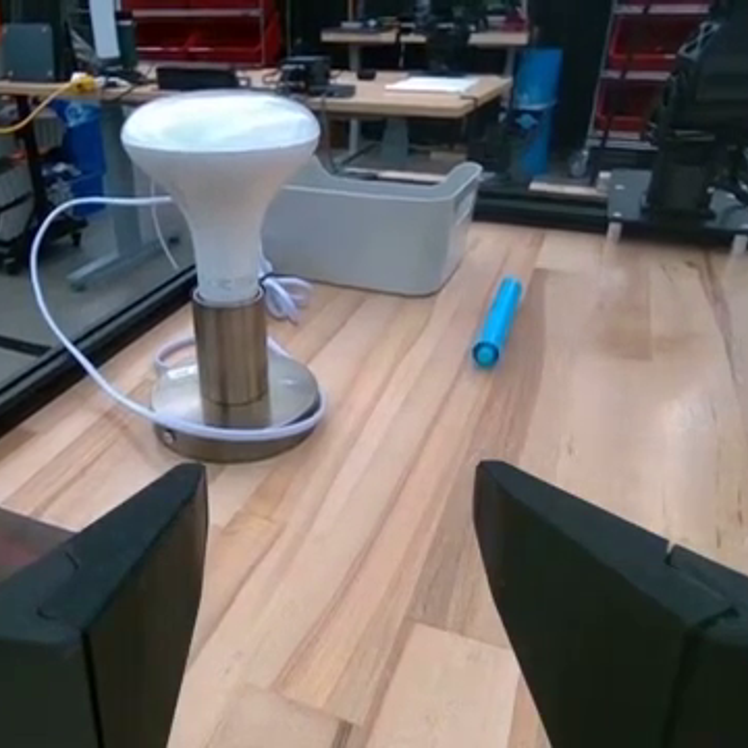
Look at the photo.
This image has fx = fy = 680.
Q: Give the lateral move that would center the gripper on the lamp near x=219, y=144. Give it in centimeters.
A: 4.0 cm left
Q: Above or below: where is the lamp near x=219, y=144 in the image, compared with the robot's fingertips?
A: above
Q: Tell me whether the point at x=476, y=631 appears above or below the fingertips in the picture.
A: below
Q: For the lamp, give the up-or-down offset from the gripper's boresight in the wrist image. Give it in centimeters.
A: 5.2 cm up
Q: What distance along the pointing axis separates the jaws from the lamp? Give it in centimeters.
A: 21.3 cm
